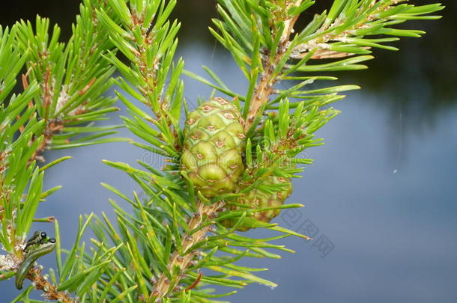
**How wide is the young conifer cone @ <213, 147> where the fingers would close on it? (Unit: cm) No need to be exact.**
2 cm

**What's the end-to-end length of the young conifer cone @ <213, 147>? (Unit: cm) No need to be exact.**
4 cm

